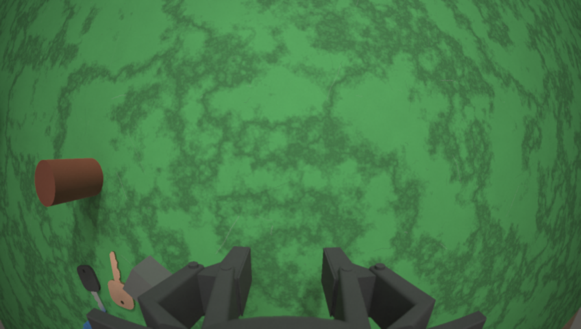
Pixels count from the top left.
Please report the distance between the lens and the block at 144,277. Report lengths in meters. 0.115 meters
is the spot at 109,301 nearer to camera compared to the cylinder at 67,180 no
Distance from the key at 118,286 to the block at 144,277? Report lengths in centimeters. 5.7 centimeters
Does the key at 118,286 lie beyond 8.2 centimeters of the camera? yes
